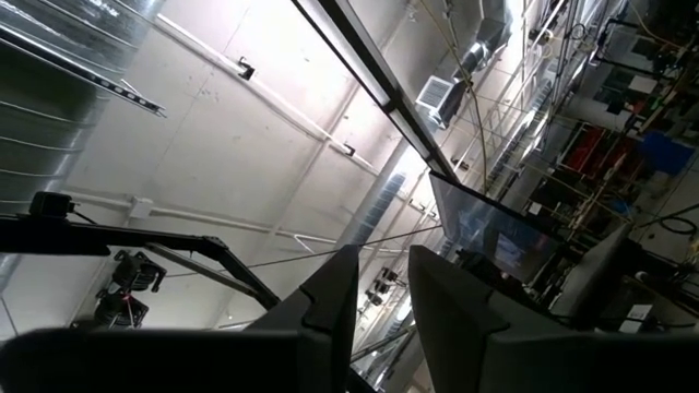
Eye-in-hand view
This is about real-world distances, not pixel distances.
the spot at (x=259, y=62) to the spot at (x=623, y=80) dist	5.23 metres
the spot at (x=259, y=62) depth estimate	2.51 metres
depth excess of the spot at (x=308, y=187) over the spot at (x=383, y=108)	1.19 metres
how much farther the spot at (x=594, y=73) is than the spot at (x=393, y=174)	1.37 metres
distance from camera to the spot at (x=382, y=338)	5.71 metres
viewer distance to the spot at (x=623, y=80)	5.03 metres
